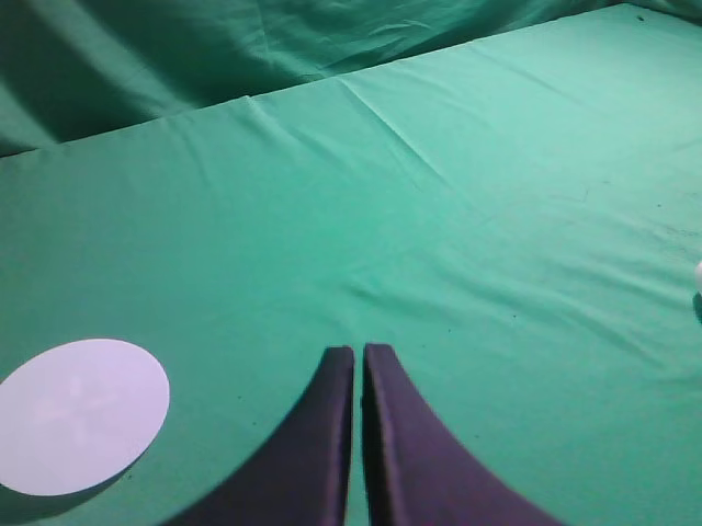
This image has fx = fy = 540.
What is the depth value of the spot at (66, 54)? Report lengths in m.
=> Roughly 0.633m from the viewpoint.
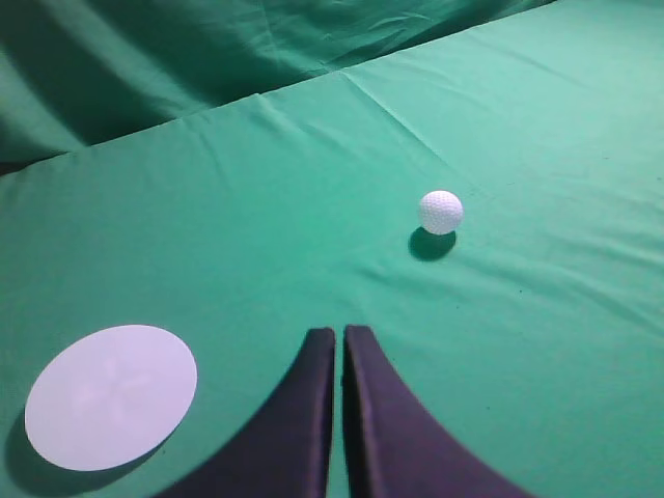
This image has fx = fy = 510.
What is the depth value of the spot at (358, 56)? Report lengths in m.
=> Roughly 0.808m from the viewpoint.
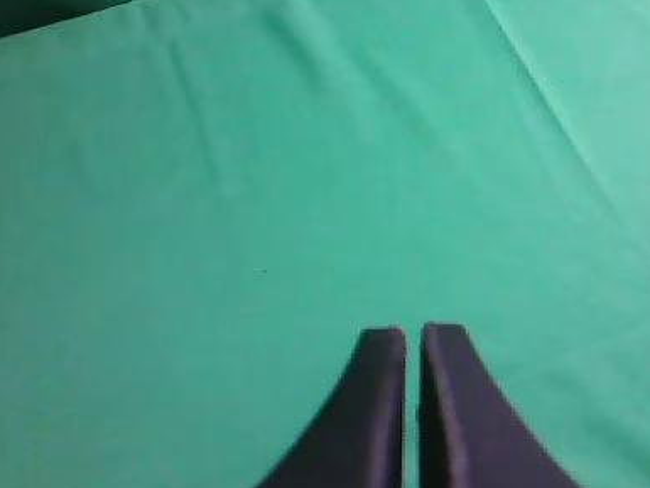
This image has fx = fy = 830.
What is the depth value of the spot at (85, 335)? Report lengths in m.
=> Roughly 0.495m from the viewpoint.
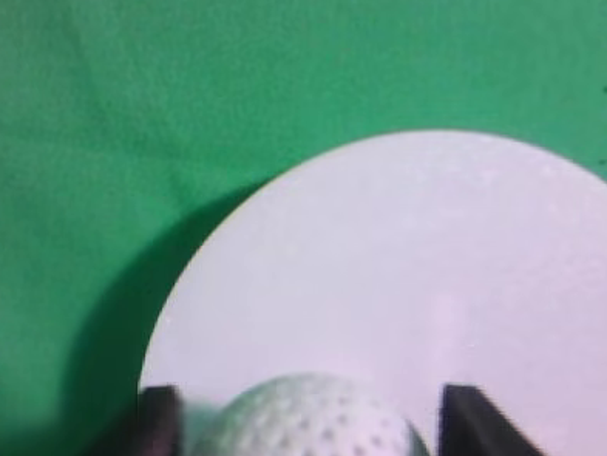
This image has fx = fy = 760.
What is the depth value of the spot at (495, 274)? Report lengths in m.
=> Roughly 0.161m from the viewpoint.
